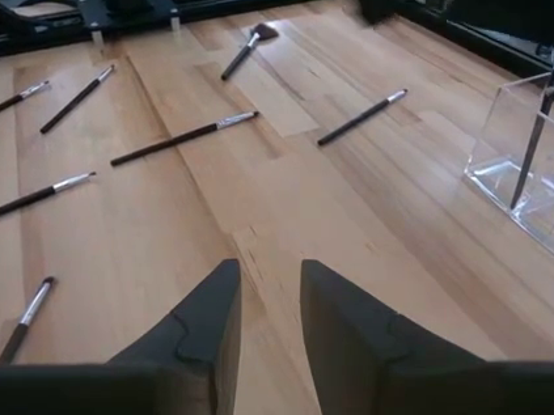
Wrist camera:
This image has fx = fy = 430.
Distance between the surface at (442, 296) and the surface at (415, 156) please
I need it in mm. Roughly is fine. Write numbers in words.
One hundred forty-seven millimetres.
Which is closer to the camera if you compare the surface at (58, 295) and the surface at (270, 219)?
The surface at (58, 295).
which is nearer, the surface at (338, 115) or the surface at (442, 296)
The surface at (442, 296).
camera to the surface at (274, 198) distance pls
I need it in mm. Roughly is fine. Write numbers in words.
Three hundred thirty-nine millimetres.
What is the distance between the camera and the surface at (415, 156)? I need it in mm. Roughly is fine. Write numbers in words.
Three hundred eighty-six millimetres.
